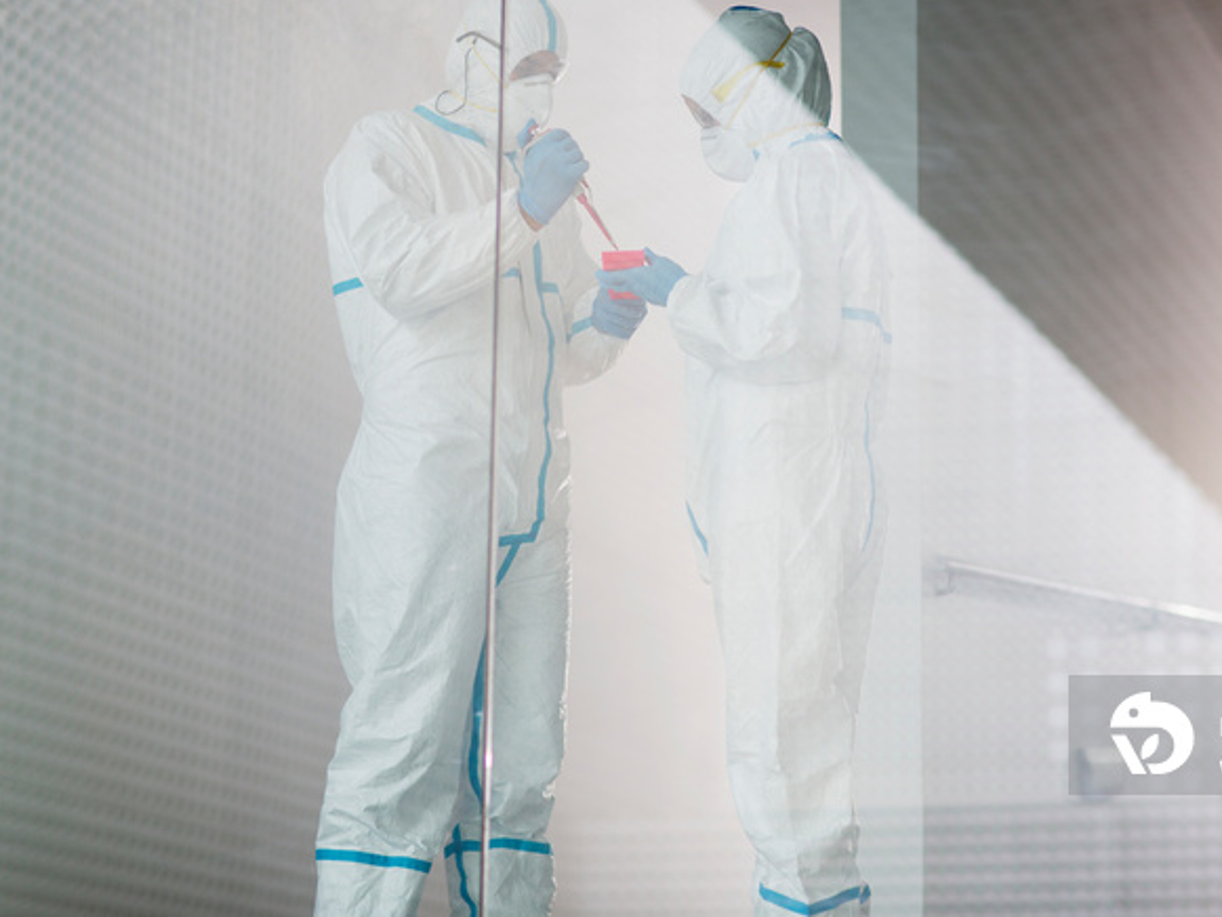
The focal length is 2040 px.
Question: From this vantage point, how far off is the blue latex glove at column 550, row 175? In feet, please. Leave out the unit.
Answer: 11.3

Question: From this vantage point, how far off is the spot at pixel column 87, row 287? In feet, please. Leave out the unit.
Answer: 12.8

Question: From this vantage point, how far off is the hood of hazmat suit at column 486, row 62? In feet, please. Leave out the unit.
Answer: 11.8

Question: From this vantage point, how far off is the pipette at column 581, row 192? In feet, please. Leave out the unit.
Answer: 11.3

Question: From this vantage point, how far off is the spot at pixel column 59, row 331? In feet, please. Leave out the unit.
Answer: 12.7

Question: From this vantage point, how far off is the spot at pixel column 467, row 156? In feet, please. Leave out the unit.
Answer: 11.7

